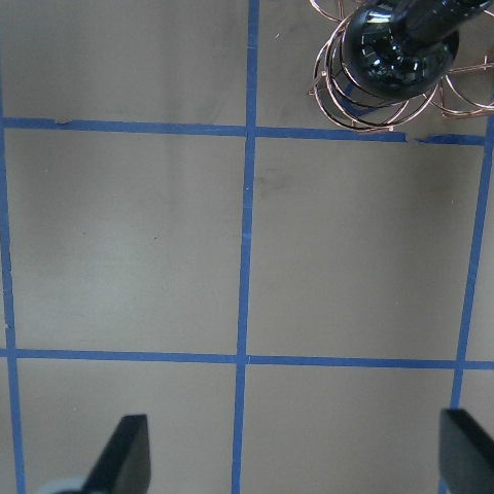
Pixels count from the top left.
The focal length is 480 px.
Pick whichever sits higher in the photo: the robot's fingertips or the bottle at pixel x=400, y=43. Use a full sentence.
The bottle at pixel x=400, y=43 is higher in the photo.
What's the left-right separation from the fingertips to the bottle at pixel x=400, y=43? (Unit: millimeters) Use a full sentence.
Compared with the fingertips, the bottle at pixel x=400, y=43 sits off to the side by 73 millimeters to the right.
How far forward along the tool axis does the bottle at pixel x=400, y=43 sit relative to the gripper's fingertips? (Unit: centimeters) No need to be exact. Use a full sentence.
In the gripper's forward direction, the gap from the tips to the bottle at pixel x=400, y=43 measures 13 centimeters.
